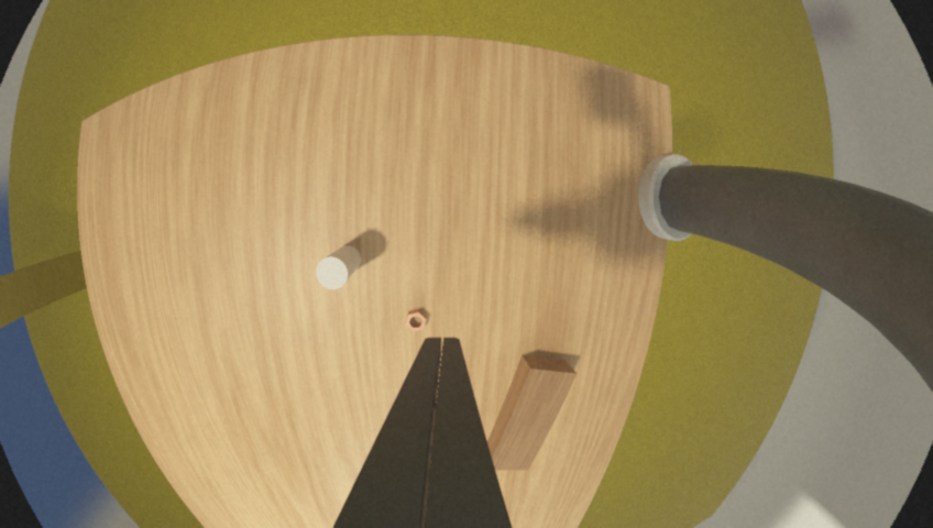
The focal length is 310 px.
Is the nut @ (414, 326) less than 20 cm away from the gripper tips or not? yes
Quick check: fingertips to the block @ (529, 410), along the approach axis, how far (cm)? 8.9 cm
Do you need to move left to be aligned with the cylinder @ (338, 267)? yes
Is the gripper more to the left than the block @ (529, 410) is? yes
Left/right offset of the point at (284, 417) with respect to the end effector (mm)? 190 mm left
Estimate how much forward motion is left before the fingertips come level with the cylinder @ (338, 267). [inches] 3.1 in
